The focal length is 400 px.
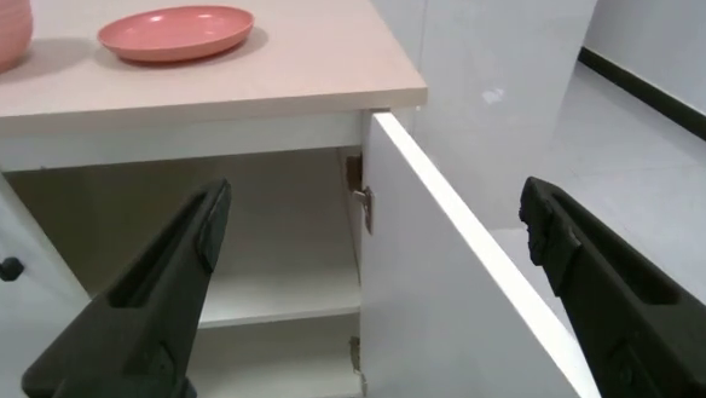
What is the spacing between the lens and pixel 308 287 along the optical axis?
0.615m

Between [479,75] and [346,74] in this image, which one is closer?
[346,74]

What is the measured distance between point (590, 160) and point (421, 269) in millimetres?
1486

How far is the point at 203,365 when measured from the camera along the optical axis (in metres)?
0.796

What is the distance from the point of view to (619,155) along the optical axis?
4.988 ft

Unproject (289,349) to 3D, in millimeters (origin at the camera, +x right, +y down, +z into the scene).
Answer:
(-134, 314, 820)

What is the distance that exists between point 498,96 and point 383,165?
2.753 feet

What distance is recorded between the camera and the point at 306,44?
0.424 m

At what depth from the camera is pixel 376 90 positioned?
1.076 feet

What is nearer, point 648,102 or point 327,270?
point 327,270

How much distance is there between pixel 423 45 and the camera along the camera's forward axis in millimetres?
932

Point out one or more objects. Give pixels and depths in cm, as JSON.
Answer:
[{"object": "open cupboard", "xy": [281, 259], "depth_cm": 65.7}]

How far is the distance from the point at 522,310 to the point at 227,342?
30.43 inches

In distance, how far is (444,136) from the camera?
3.650 ft

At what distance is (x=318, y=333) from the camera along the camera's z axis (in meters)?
0.842

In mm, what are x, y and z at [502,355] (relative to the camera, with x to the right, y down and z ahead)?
(78, 82, 206)

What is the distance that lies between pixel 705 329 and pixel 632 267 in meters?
0.019

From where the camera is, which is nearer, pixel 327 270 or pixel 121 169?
pixel 327 270
